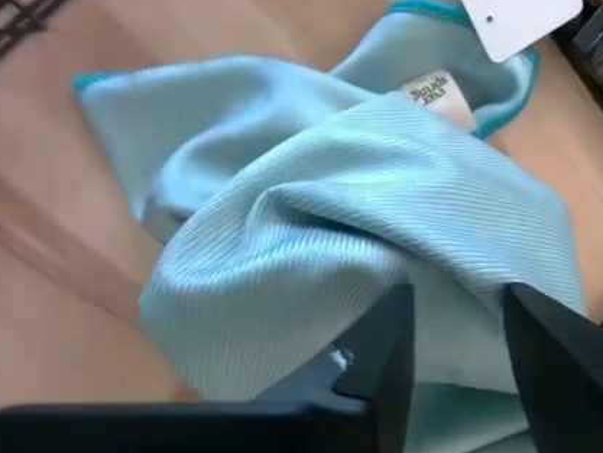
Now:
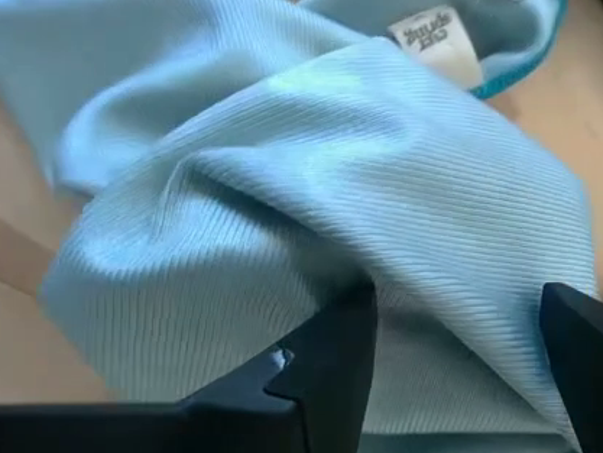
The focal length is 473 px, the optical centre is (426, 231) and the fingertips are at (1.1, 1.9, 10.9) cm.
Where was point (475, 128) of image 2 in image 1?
[485, 162]
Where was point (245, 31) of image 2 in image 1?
[292, 93]
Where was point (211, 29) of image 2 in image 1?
[267, 93]
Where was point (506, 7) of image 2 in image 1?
[490, 69]
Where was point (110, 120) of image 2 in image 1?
[193, 162]
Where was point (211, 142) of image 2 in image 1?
[282, 174]
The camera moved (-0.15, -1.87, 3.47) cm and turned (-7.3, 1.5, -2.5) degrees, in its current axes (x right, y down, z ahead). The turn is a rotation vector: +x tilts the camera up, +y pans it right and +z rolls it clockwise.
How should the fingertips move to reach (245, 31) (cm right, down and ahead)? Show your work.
Match in image 1: (292, 93)
Lens distortion: small
With the camera's turn undone = (292, 93) rotated by (7.3, -1.5, 2.5) degrees = (280, 17)
Disparity in x = 280 - 245 = 35 px
Pixels from centre = 280 - 426 = -146 px
Depth = (focal length × move right - pixels from centre × move ahead) / disparity = (473 × (-0.15) - (-146) × 3.47) / 35 = (-70.95 - (-506.62)) / 35 = 435.67 / 35 = 12.4 cm
Right of the camera = (x - centre x) × depth / focal length = (245 - 426) × 12.4 / 473 = -4.7 cm
Down from the camera = (y - centre y) × depth / focal length = (31 - 231) × 12.4 / 473 = -5.2 cm
From the fingertips = (right, down, depth) - fingertips = (-4.7, -5.2, 12.4) - (1.1, 1.9, 10.9) = (-5.8, -7.1, 1.5) cm
Between the fingers? no
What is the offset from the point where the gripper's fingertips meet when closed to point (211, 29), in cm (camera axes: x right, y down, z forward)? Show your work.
Match in image 1: (267, 93)
Lens distortion: small
With the camera's turn undone = (267, 93) rotated by (7.3, -1.5, 2.5) degrees = (253, 15)
Disparity in x = 253 - 211 = 42 px
Pixels from centre = 253 - 426 = -173 px
Depth = (focal length × move right - pixels from centre × move ahead) / disparity = (473 × (-0.15) - (-173) × 3.47) / 42 = (-70.95 - (-600.31)) / 42 = 529.36 / 42 = 12.6 cm
Right of the camera = (x - centre x) × depth / focal length = (211 - 426) × 12.6 / 473 = -5.7 cm
Down from the camera = (y - centre y) × depth / focal length = (29 - 231) × 12.6 / 473 = -5.4 cm
From the fingertips = (right, down, depth) - fingertips = (-5.7, -5.4, 12.6) - (1.1, 1.9, 10.9) = (-6.8, -7.3, 1.7) cm
Between the fingers? no
